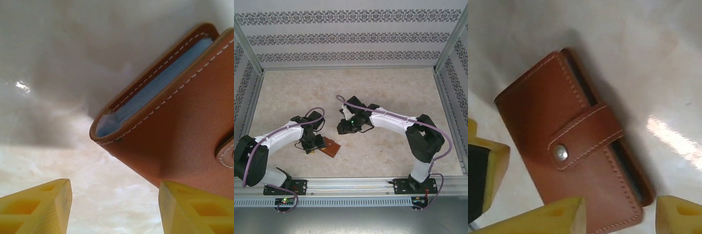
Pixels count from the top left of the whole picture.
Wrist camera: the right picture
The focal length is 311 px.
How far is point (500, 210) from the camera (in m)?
0.27
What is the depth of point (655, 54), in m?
0.16
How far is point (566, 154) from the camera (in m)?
0.17
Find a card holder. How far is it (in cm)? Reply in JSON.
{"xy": [568, 137], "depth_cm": 16.9}
